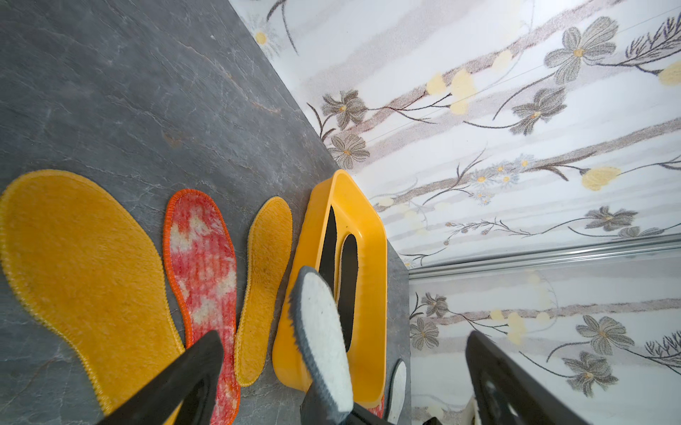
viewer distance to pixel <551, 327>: 717 millimeters.
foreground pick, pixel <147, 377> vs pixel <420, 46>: Pixel <147, 377>.
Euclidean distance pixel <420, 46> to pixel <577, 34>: 255 millimeters.
